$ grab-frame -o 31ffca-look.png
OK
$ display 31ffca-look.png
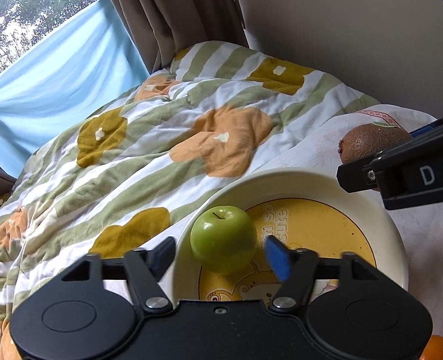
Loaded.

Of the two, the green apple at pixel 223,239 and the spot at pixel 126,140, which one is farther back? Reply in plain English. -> Of the pair the green apple at pixel 223,239 and the spot at pixel 126,140, the one farther out is the spot at pixel 126,140.
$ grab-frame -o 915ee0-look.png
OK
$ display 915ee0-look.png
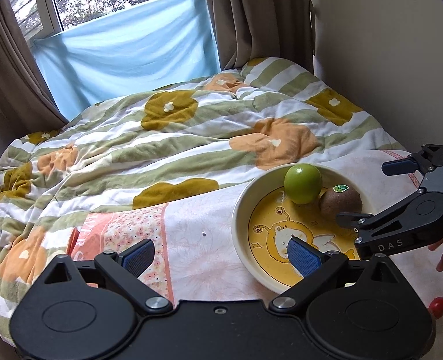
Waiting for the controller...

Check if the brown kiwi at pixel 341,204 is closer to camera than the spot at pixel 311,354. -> no
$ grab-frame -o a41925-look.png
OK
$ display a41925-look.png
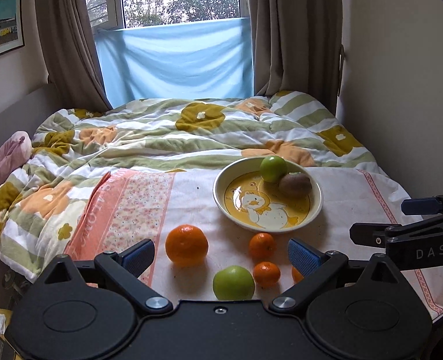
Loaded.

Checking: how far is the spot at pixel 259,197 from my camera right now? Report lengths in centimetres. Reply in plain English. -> The z-distance from the camera to the spot at pixel 259,197 is 40.1 centimeters.
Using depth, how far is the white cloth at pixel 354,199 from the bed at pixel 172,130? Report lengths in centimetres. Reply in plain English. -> The 3D distance between the white cloth at pixel 354,199 and the bed at pixel 172,130 comes to 87.7 centimeters.
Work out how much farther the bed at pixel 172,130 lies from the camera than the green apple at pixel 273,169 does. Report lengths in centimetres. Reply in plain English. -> Seen from the camera, the bed at pixel 172,130 lies further off than the green apple at pixel 273,169 by about 62.9 centimeters.
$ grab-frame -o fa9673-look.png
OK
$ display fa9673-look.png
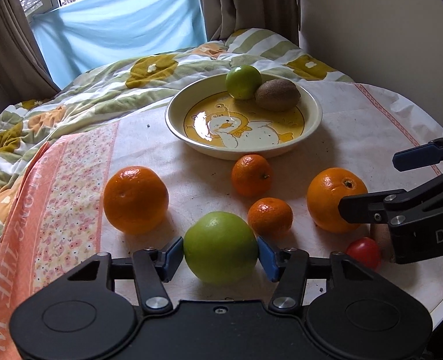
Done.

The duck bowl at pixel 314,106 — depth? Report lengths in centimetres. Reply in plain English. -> The camera is separated from the duck bowl at pixel 314,106 by 25.3 centimeters.
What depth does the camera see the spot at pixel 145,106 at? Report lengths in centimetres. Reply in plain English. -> Measured from the camera, the spot at pixel 145,106 is 72.4 centimeters away.
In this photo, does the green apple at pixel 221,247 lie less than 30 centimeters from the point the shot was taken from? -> yes
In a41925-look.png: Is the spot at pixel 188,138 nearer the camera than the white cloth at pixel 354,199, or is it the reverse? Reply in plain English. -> Between the spot at pixel 188,138 and the white cloth at pixel 354,199, the one that comes first in depth is the white cloth at pixel 354,199.
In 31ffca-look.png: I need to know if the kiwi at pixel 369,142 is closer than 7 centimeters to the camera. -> no
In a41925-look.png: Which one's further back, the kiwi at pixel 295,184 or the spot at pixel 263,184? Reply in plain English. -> Looking at the kiwi at pixel 295,184 and the spot at pixel 263,184, the one further back is the spot at pixel 263,184.
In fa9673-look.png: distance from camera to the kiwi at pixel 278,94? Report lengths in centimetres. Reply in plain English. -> The range from the camera to the kiwi at pixel 278,94 is 26.0 centimeters.
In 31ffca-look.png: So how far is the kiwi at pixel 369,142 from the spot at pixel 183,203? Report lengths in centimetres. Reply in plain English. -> Going straight from the kiwi at pixel 369,142 to the spot at pixel 183,203 covers 40.5 centimeters.
